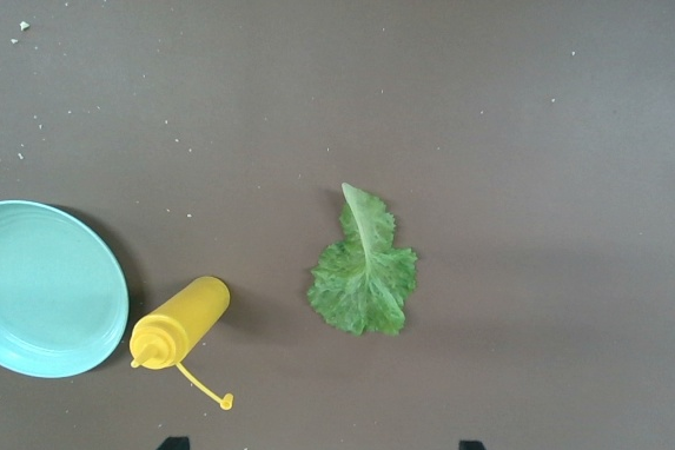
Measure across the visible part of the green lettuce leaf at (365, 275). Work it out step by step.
Physical span ≈ 13.8 cm
Opposite edges: (345, 330), (388, 214)
Span in pixels = √((388 − 345)² + (330 − 214)²) = 124 px
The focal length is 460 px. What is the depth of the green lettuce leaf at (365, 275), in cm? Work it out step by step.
Depth = focal length × physical span / span in pixels = 460 × 13.8 / 124 = 51.2 cm
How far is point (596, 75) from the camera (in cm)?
45.2
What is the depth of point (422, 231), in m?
0.494
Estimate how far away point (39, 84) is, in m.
0.449
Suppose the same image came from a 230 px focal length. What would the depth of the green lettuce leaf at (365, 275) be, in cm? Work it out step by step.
Depth = focal length × physical span / span in pixels = 230 × 13.8 / 124 = 25.6 cm
